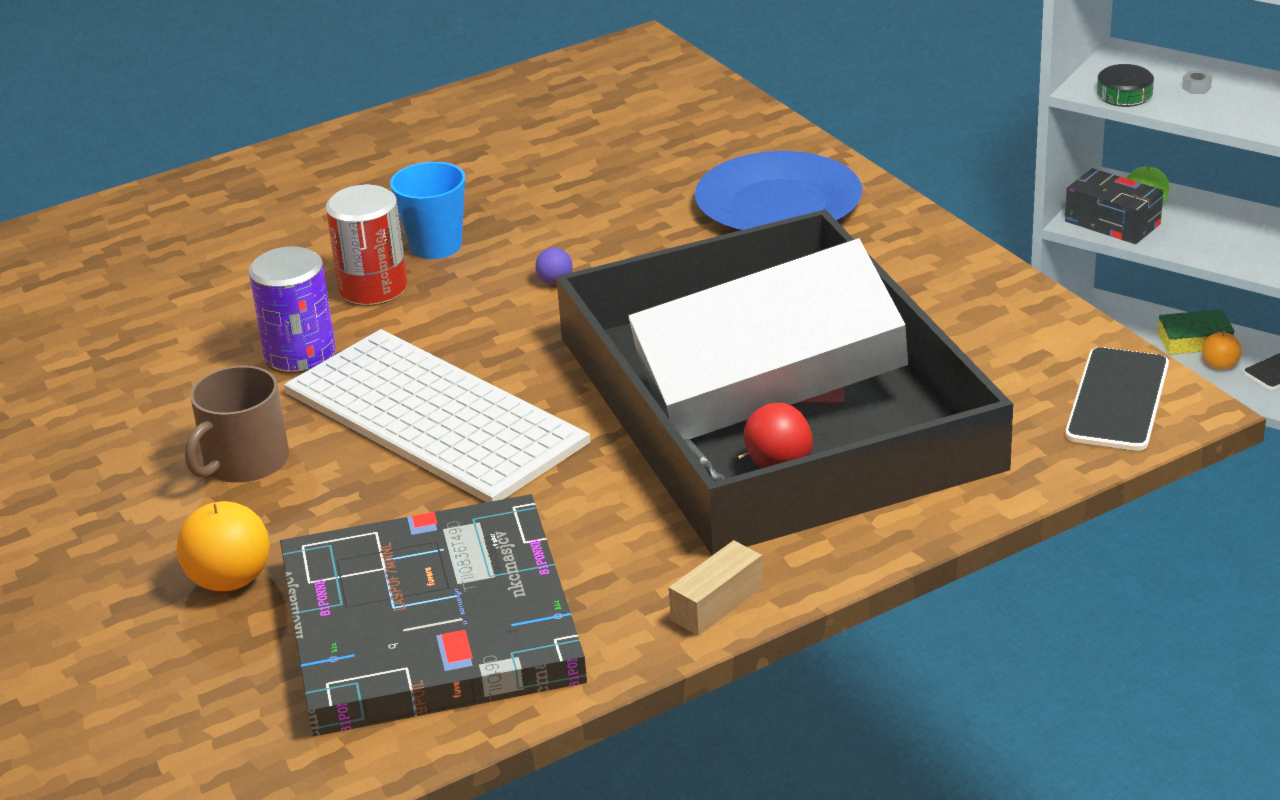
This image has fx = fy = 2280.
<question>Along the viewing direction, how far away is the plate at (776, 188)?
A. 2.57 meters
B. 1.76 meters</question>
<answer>A</answer>
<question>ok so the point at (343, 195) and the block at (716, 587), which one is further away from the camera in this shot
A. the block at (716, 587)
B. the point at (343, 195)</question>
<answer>B</answer>
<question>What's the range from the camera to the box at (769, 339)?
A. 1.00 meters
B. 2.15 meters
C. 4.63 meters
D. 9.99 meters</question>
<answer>B</answer>
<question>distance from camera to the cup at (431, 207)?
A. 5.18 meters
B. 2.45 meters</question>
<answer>B</answer>
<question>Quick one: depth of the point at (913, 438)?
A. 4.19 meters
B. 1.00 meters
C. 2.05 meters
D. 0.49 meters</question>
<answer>C</answer>
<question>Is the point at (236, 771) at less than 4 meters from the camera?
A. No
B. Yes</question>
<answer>B</answer>
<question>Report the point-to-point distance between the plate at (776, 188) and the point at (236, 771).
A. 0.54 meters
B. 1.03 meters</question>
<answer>B</answer>
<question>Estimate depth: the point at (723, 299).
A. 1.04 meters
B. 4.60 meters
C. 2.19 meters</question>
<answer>C</answer>
